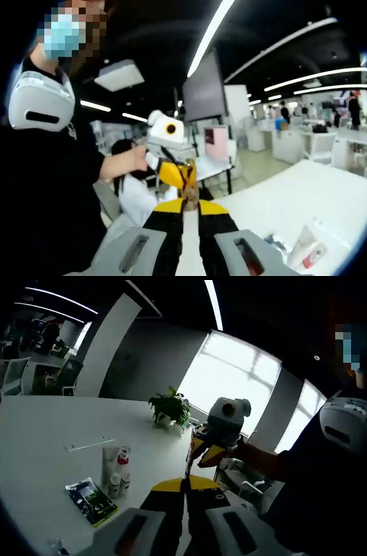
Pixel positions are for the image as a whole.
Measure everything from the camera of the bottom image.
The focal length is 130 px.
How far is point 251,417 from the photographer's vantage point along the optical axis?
229.4 cm

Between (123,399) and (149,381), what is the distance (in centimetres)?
88.2

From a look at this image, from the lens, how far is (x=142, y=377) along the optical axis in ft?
9.565

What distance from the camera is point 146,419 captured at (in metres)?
1.170

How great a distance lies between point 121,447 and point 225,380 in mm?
2460

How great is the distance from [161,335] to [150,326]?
1.957 ft

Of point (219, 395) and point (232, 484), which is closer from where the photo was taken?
point (232, 484)

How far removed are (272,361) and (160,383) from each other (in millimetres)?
2563

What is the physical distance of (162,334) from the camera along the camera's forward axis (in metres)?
2.728

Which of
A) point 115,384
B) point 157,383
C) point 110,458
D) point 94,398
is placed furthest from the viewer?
point 115,384

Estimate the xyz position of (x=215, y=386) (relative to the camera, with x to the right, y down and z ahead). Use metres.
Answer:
(0.651, -0.648, 2.503)

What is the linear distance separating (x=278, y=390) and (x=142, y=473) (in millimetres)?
2684

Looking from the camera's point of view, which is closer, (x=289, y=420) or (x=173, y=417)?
(x=173, y=417)

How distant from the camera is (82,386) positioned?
210.1cm

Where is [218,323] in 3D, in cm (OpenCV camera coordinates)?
(64.3, -173.7, 184.9)

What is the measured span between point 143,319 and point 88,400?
3485mm

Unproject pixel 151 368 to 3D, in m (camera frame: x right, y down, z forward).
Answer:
(-0.759, -1.165, 2.836)

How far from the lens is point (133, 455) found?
2.007ft

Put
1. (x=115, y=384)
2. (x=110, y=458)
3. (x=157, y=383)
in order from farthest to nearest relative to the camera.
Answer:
(x=115, y=384) → (x=157, y=383) → (x=110, y=458)

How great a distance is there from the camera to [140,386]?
9.636ft

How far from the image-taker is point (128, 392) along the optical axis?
3051mm

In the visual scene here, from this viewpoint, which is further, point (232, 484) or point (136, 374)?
point (136, 374)

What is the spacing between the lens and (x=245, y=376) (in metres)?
2.292
